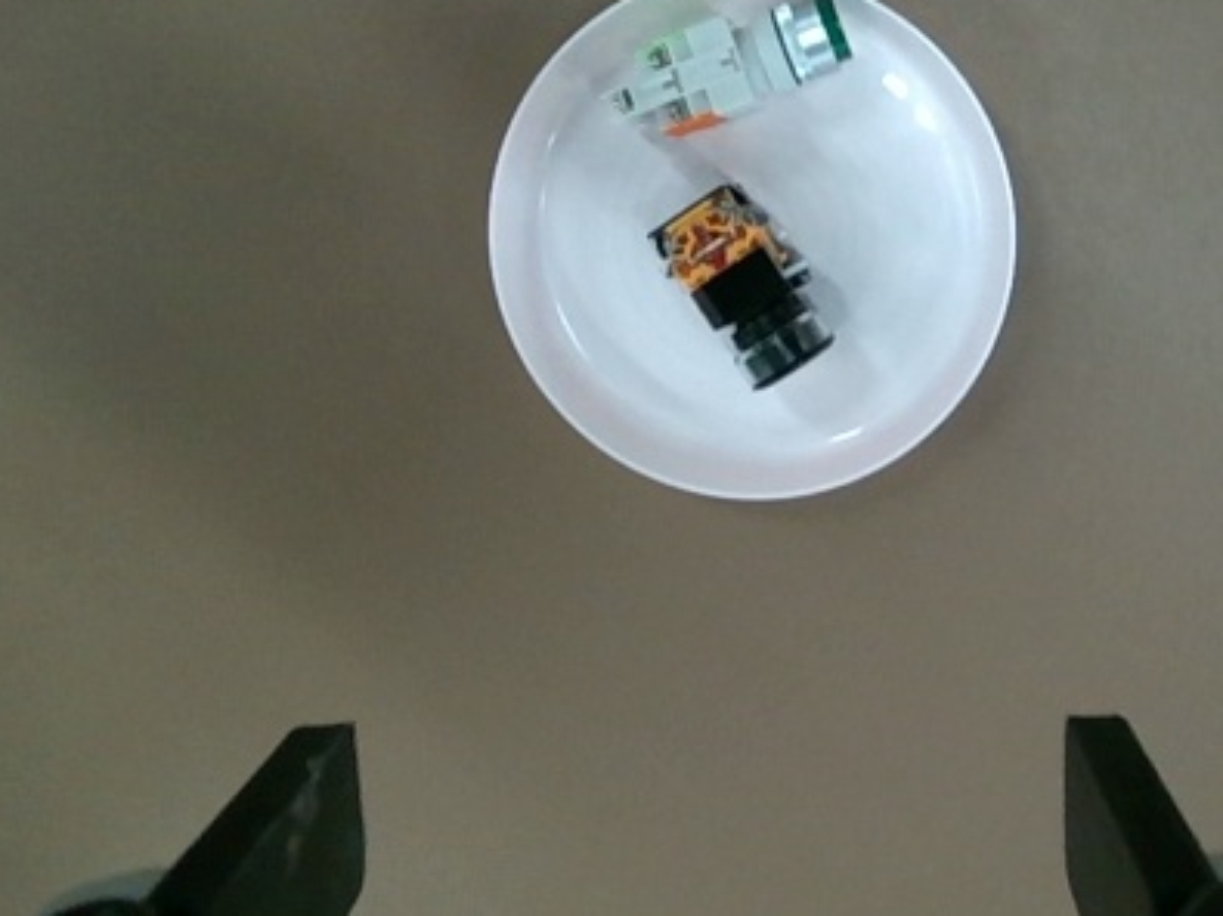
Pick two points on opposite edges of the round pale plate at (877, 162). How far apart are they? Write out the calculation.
Real span ≈ 18.3 cm
Edge pixels: (490, 233), (1014, 233)
Span in pixels = 1014 − 490 = 524 px
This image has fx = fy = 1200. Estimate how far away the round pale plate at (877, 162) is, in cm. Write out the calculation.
Depth = focal length × real span / span in pixels = 1200 × 18.3 / 524 = 41.9 cm
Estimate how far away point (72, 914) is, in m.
0.104
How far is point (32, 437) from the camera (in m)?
0.476
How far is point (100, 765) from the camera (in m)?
0.496
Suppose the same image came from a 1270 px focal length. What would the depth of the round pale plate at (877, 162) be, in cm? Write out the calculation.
Depth = focal length × real span / span in pixels = 1270 × 18.3 / 524 = 44.4 cm
